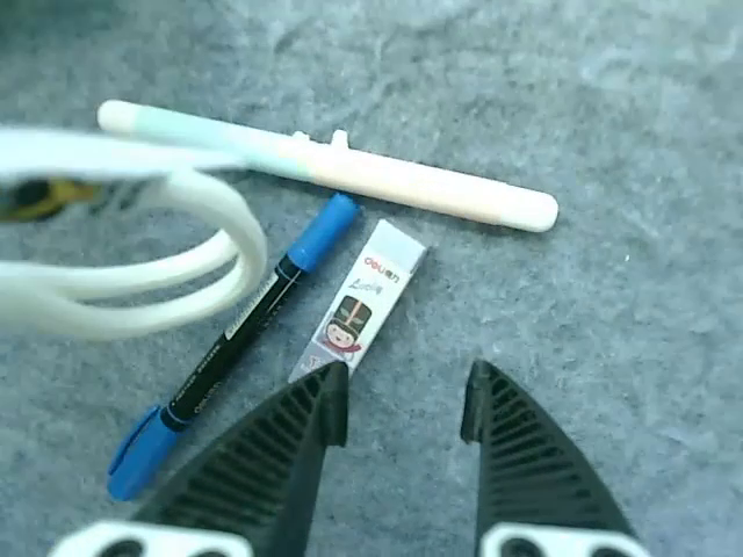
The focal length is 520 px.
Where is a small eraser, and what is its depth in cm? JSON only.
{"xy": [386, 266], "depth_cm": 15.4}
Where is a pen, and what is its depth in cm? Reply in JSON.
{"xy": [145, 447], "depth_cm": 18.6}
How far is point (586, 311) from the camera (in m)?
0.160
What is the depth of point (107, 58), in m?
0.173
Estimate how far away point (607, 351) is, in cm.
16.2
